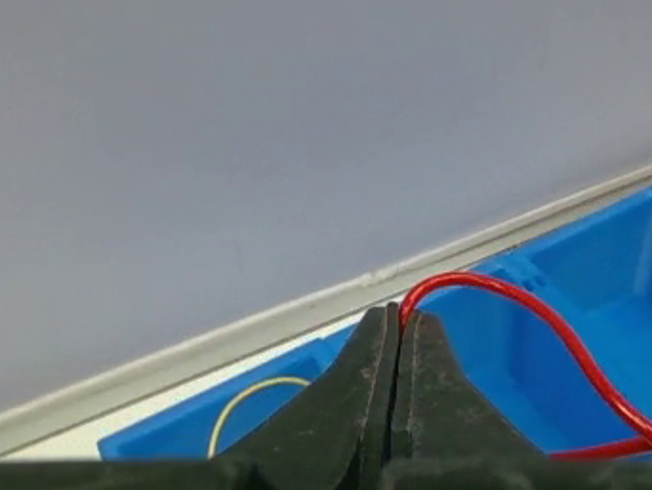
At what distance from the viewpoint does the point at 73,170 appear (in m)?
0.533

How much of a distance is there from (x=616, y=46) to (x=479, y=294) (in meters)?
0.291

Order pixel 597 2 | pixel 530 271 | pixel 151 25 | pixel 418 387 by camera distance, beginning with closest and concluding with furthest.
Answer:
pixel 418 387
pixel 151 25
pixel 530 271
pixel 597 2

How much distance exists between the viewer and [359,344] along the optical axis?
4.79 inches

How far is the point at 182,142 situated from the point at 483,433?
49.1 centimetres

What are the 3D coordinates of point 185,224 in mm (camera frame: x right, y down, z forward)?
(-106, -16, 597)

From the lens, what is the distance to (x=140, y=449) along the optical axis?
0.475 meters

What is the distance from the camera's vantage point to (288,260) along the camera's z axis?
26.13 inches

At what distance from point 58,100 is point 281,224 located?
0.204 metres

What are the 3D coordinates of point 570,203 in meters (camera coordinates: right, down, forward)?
(0.256, -0.044, 0.754)

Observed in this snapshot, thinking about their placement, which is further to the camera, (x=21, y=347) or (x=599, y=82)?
(x=599, y=82)

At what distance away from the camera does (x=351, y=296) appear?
0.704m

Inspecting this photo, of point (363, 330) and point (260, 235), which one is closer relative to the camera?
point (363, 330)

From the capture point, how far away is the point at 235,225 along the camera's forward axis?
24.32 inches

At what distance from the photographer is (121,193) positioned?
558 mm

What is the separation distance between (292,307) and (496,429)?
24.16 inches

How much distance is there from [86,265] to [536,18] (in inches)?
15.94

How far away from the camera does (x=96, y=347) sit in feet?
2.106

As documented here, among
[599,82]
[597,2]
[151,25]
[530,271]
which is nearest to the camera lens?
[151,25]

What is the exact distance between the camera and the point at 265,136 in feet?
1.880

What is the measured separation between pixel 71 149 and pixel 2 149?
0.132 feet

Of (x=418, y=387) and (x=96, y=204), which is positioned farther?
(x=96, y=204)

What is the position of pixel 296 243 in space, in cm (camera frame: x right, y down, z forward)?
(-2.3, -0.2, 65.3)
